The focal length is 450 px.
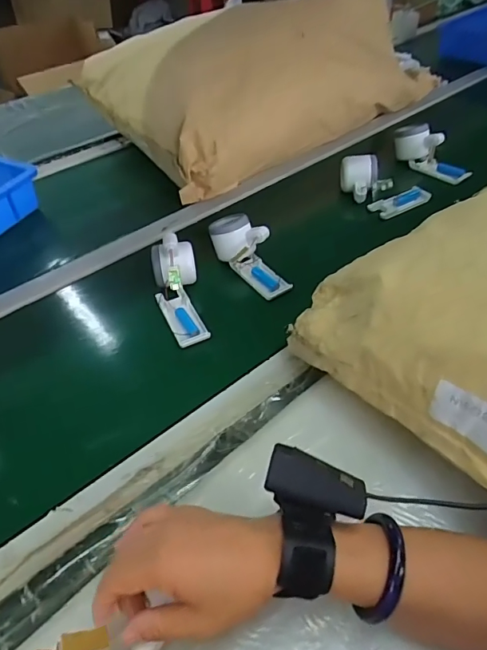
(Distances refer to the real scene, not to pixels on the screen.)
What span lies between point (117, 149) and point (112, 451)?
68.5 cm

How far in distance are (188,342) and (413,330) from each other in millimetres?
276

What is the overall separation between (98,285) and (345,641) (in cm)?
51.6

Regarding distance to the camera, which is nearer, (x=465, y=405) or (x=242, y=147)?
(x=465, y=405)

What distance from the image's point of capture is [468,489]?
1.216 ft

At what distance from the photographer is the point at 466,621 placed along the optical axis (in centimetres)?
30.7

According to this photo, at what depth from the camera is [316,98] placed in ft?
2.637

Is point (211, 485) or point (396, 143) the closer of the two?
point (211, 485)

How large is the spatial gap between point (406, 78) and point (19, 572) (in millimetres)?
1003

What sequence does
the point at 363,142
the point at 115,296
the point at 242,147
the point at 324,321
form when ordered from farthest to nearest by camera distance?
the point at 363,142 → the point at 242,147 → the point at 115,296 → the point at 324,321

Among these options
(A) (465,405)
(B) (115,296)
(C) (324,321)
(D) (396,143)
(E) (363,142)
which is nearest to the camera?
(A) (465,405)

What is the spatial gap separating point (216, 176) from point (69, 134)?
23.29 inches

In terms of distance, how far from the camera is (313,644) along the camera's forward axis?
33.5 centimetres

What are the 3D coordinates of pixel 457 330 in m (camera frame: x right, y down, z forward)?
(0.167, 0.005, 0.355)

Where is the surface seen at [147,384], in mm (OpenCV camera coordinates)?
(-122, 75, 575)

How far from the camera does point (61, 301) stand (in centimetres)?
63.5

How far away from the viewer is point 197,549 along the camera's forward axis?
0.974 feet

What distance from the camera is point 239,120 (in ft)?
2.398

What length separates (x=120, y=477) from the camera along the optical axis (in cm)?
44.1

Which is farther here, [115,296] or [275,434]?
[115,296]

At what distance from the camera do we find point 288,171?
0.859 meters

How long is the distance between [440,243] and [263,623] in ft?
1.140

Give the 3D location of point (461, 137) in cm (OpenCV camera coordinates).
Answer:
(51.4, -44.2, 107.4)
